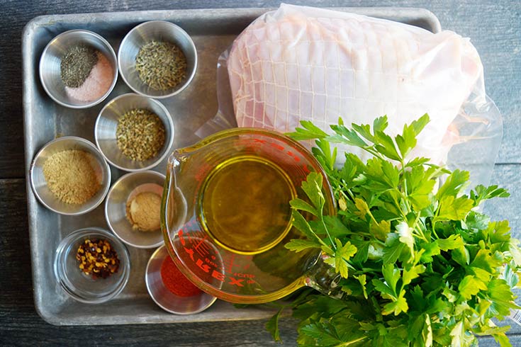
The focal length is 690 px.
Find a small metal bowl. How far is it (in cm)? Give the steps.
Location: (42, 183)
Opposite edges: (29, 172), (110, 178)
Size in pixels = sqrt((110 - 29)^2 + (178 - 172)^2) = 81 px
True size ≈ 6.3 cm
Distance = focal length * true size / size in pixels = 690 * 6.3 / 81 = 53.7 cm
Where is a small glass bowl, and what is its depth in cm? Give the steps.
Location: (83, 280)
Opposite edges: (59, 244), (120, 292)
Size in pixels = sqrt((120 - 59)^2 + (292 - 244)^2) = 78 px
True size ≈ 6.1 cm
Distance = focal length * true size / size in pixels = 690 * 6.1 / 78 = 54.0 cm
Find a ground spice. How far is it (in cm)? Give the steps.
Location: (71, 175)
Opposite edges: (49, 156), (93, 195)
Size in pixels = sqrt((93 - 49)^2 + (195 - 156)^2) = 59 px
True size ≈ 4.6 cm
Distance = focal length * true size / size in pixels = 690 * 4.6 / 59 = 53.8 cm
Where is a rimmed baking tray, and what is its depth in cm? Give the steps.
Location: (81, 124)
Opposite edges: (39, 311), (212, 10)
Size in pixels = sqrt((212 - 39)^2 + (311 - 10)^2) = 347 px
True size ≈ 27.0 cm
Distance = focal length * true size / size in pixels = 690 * 27.0 / 347 = 53.7 cm
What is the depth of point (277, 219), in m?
0.466
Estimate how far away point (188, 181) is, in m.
0.475
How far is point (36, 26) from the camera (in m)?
0.529
